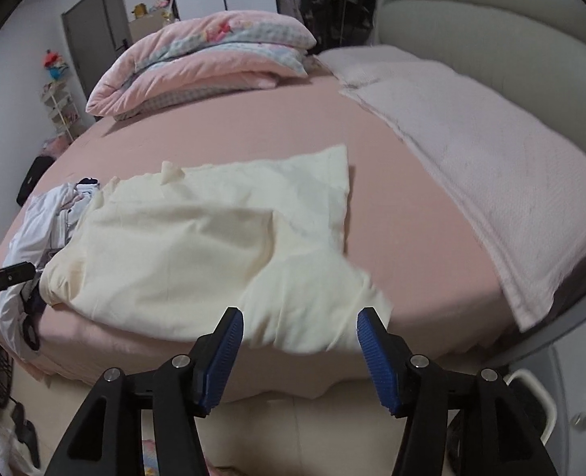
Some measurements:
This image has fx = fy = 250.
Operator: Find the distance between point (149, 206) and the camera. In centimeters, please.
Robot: Approx. 24.0cm
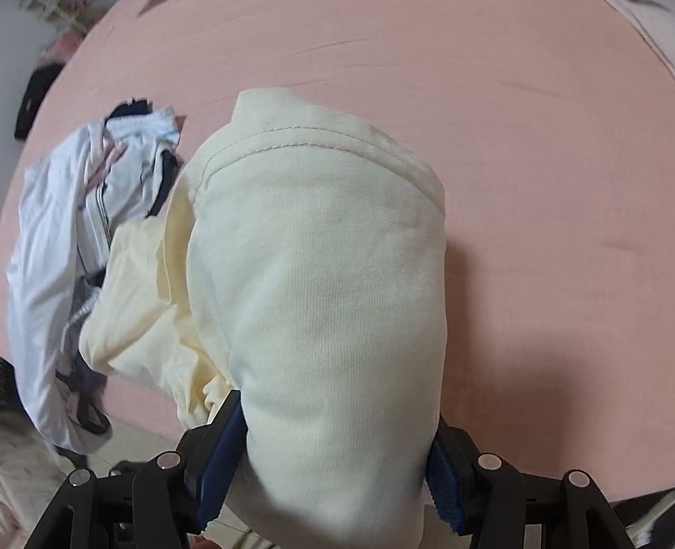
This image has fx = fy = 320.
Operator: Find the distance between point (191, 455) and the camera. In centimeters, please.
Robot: Approx. 7.0cm
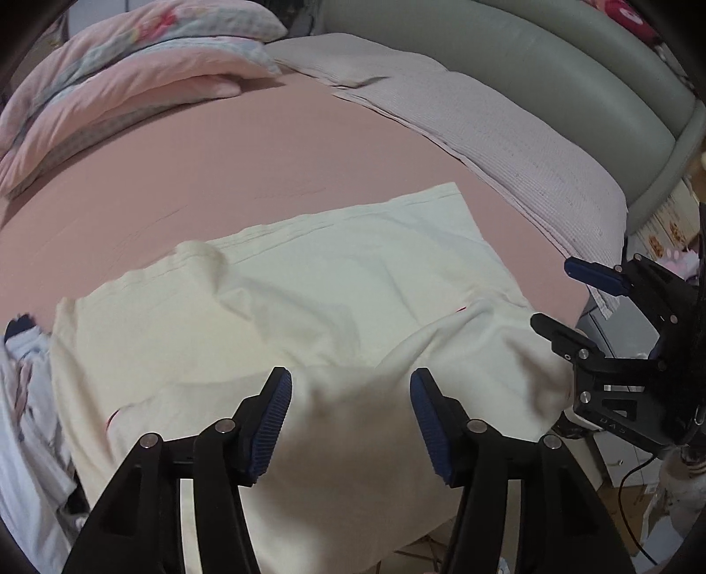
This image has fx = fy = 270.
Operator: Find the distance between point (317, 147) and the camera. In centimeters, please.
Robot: Approx. 37.3cm
